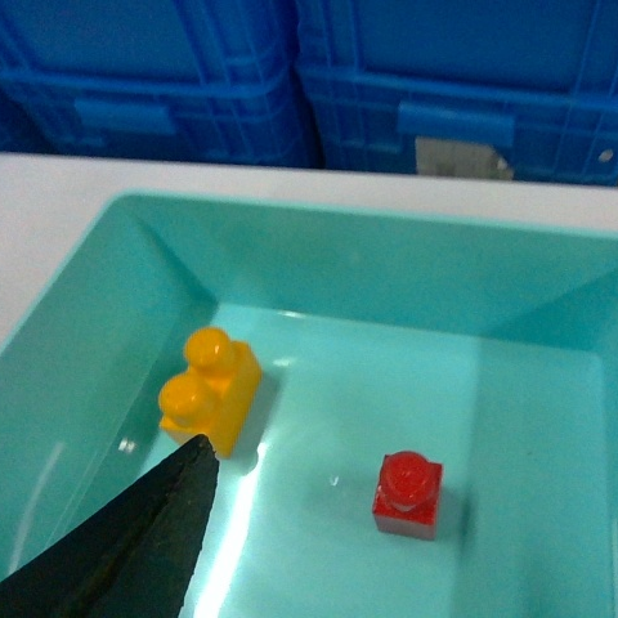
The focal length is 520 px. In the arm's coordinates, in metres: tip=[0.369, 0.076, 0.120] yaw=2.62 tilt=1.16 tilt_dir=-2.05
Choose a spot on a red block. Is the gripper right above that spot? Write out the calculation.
Red block: at (407, 495)
Going straight down, the gripper lands at: (435, 597)
Gap right in the image: about -0.011 m
Gap up in the image: about 0.035 m
Image right, in the arm's axes = (cos(yaw), sin(yaw)) = (cos(2.62), sin(2.62)) = (-0.867, 0.498)
Image up, in the arm's axes = (-sin(yaw), cos(yaw)) = (-0.498, -0.867)
Move = gap right * image right + gap up * image up = -0.011 * (-0.867, 0.498) + 0.035 * (-0.498, -0.867) = (-0.008, -0.036) m
Goal = tip + move = (0.369, 0.076) + (-0.008, -0.036) = (0.361, 0.040) m
Length of the move = sqrt((-0.008)^2 + (-0.036)^2) = 0.037 m
Lined up (within 0.02 m)? 0.037 >= 0.02, so no
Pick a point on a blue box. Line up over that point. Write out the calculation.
Blue box: at (608, 48)
Going straight down, the gripper lands at: (435, 597)
Gap right in the image: about 0.147 m
Gap up in the image: about 0.358 m
Image right, in the arm's axes = (cos(yaw), sin(yaw)) = (cos(2.62), sin(2.62)) = (-0.867, 0.498)
Image up, in the arm's axes = (-sin(yaw), cos(yaw)) = (-0.498, -0.867)
Move = gap right * image right + gap up * image up = 0.147 * (-0.867, 0.498) + 0.358 * (-0.498, -0.867) = (-0.306, -0.237) m
Goal = tip + move = (0.369, 0.076) + (-0.306, -0.237) = (0.063, -0.161) m
Length of the move = sqrt((-0.306)^2 + (-0.237)^2) = 0.387 m
Lined up to begin with (within 0.02 m)? 0.387 >= 0.02, so no
